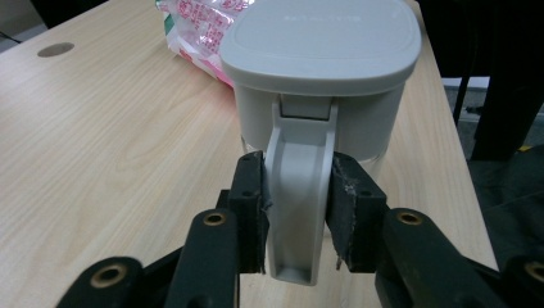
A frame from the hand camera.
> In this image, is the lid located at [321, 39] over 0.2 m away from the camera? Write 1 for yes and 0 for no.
0
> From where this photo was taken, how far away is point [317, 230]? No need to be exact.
0.09 m
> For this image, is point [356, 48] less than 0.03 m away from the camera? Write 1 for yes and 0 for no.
0
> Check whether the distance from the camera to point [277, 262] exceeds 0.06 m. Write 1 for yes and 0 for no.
1
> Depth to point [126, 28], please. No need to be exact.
0.45 m
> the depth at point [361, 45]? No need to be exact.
0.08 m
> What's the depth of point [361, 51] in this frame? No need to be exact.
0.08 m
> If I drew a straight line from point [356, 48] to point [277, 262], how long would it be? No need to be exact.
0.08 m
